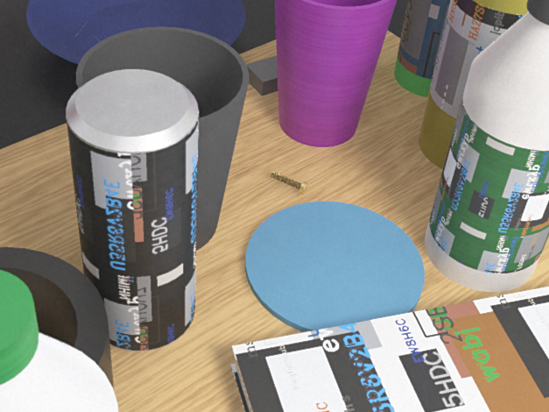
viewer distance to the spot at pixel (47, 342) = 251mm
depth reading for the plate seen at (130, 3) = 651mm
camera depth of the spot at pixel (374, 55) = 512mm
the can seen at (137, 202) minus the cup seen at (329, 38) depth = -131mm
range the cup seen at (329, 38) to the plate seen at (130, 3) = 221mm
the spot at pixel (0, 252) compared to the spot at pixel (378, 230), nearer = the spot at pixel (0, 252)
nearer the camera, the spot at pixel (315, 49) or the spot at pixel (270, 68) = the spot at pixel (315, 49)
